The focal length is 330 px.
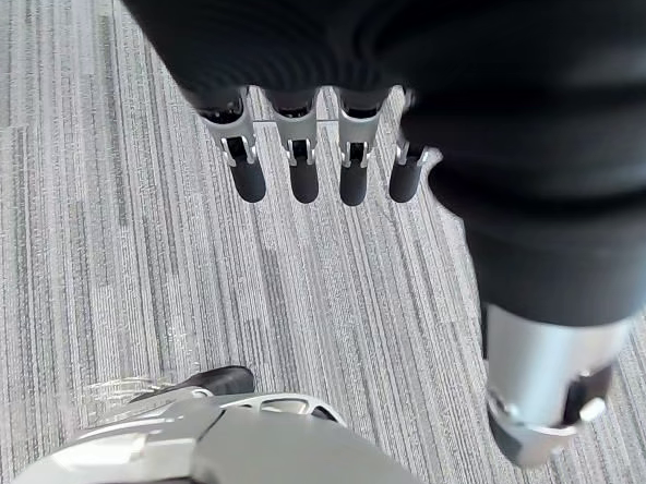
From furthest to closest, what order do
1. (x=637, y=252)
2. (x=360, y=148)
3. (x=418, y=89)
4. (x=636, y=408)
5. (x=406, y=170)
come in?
(x=636, y=408)
(x=406, y=170)
(x=360, y=148)
(x=637, y=252)
(x=418, y=89)

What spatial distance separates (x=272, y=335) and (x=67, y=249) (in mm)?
354

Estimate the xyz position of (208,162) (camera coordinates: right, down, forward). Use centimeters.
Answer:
(-20.6, -14.3, 62.3)

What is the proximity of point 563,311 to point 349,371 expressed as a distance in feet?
1.66

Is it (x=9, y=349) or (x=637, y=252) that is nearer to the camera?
(x=637, y=252)

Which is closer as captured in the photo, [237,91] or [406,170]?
[237,91]

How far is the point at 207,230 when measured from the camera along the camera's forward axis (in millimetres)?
582

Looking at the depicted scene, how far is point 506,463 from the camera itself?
0.57 meters

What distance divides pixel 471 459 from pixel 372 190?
52.7 centimetres

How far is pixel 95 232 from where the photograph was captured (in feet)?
1.85

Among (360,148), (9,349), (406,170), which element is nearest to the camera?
(360,148)

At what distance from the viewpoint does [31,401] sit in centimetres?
48.8

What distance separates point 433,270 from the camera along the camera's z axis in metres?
0.64

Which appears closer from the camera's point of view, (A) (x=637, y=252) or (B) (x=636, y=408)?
(A) (x=637, y=252)

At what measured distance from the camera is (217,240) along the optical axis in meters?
0.58

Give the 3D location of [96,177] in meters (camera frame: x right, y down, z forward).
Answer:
(-0.383, -0.109, 0.590)

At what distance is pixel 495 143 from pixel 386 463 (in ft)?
0.47

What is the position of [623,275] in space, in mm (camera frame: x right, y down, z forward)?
(79, 9, 82)

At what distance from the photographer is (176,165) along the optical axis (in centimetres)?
61.2

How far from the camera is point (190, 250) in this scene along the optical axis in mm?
570

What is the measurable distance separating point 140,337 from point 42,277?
176mm

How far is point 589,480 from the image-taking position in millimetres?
598

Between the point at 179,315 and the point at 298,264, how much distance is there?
0.689ft
